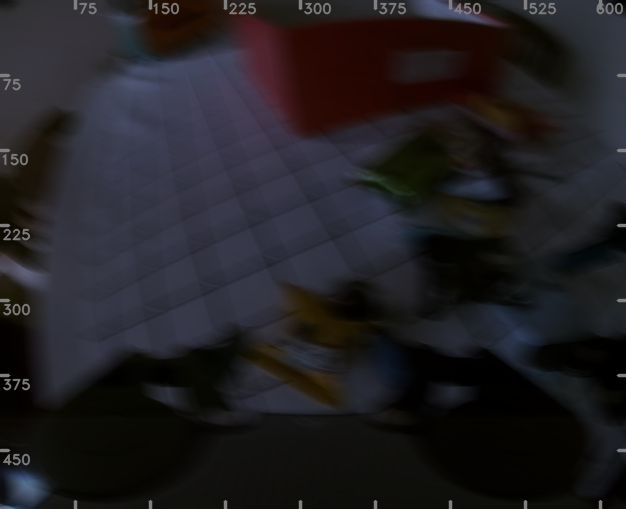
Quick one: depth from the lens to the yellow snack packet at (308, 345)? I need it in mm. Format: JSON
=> {"answer_mm": 143}
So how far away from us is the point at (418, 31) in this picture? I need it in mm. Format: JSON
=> {"answer_mm": 181}
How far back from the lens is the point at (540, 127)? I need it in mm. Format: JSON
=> {"answer_mm": 200}
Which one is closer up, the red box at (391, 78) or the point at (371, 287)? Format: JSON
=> {"answer": "point at (371, 287)"}
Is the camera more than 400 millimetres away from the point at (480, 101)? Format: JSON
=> {"answer": false}
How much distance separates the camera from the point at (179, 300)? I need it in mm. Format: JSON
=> {"answer_mm": 192}
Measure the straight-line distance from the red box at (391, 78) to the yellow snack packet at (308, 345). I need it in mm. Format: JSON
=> {"answer_mm": 238}
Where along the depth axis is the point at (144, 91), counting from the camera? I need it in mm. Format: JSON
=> {"answer_mm": 382}
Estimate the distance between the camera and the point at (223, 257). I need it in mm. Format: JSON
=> {"answer_mm": 203}
